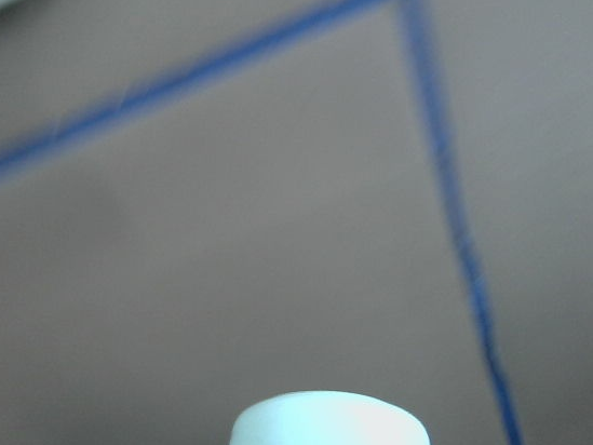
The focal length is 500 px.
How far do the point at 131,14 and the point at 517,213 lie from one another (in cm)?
21.7

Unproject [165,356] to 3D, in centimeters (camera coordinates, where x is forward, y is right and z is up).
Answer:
(28.8, -7.6, -7.8)

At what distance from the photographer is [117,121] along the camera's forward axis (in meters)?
0.233

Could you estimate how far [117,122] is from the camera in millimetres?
233

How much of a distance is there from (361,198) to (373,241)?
0.087 ft

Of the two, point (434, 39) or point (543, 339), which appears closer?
point (434, 39)

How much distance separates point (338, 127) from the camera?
246mm

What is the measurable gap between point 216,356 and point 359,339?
0.278 feet

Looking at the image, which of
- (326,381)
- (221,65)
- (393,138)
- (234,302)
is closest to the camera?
(221,65)

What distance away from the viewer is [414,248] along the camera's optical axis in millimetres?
278

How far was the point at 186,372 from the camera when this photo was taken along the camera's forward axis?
293mm

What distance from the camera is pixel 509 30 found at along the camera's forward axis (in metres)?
0.237

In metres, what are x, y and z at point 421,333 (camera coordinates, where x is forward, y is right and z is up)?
(0.302, 0.075, -0.066)

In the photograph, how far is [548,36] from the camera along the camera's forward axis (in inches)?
9.44

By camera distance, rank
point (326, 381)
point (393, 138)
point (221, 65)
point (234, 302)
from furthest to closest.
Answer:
point (326, 381) → point (234, 302) → point (393, 138) → point (221, 65)

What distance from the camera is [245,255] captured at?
0.268 metres

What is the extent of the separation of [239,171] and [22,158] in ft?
0.334

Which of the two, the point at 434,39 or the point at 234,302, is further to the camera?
the point at 234,302

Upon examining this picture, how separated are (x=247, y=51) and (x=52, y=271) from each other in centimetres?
15.0

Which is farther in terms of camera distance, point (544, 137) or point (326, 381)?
point (326, 381)

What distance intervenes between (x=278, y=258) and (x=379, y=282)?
6.0cm

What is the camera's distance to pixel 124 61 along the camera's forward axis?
0.731 feet

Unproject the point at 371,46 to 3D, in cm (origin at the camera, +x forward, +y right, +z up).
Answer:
(23.3, 3.4, 8.0)
